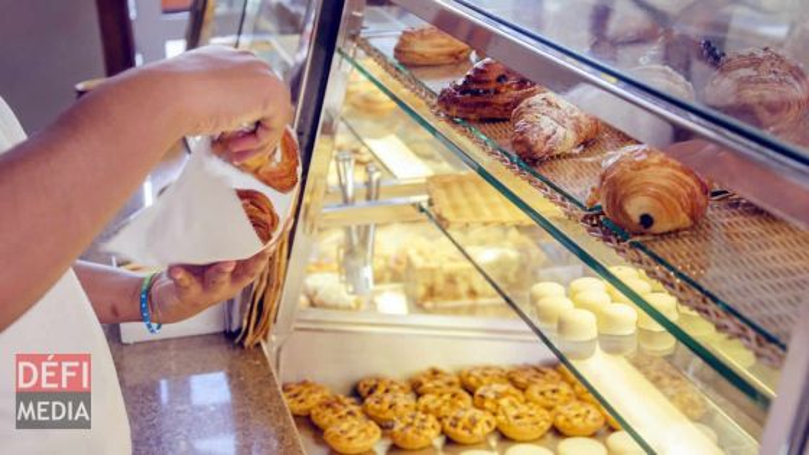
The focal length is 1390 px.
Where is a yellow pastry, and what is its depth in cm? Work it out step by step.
Location: (522, 421)
Edges: (496, 416), (551, 423)
Size in the image = √((551 − 496)² + (423 − 416)²) = 55 px
Physical size ≈ 7.3 cm
Depth = focal length × physical size ÷ size in the image = 1390 × 7.3 ÷ 55 = 184.5 cm
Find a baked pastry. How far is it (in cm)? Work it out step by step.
Location: (650, 192)
Edges: (600, 179), (707, 205)
Size in the image = √((707 − 600)² + (205 − 179)²) = 110 px
Physical size ≈ 9.8 cm
Depth = focal length × physical size ÷ size in the image = 1390 × 9.8 ÷ 110 = 123.8 cm
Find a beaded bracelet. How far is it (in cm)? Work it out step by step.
Location: (146, 304)
Edges: (146, 276), (150, 332)
Size in the image = √((150 − 146)² + (332 − 276)²) = 56 px
Physical size ≈ 6.2 cm
Depth = focal length × physical size ÷ size in the image = 1390 × 6.2 ÷ 56 = 153.9 cm
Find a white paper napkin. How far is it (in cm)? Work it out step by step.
Location: (198, 217)
Edges: (110, 252), (299, 174)
Size in the image = √((299 − 110)² + (252 − 174)²) = 204 px
Physical size ≈ 20.1 cm
Depth = focal length × physical size ÷ size in the image = 1390 × 20.1 ÷ 204 = 137.0 cm
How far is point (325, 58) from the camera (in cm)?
176.4
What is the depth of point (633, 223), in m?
1.236
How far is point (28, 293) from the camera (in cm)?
109.1
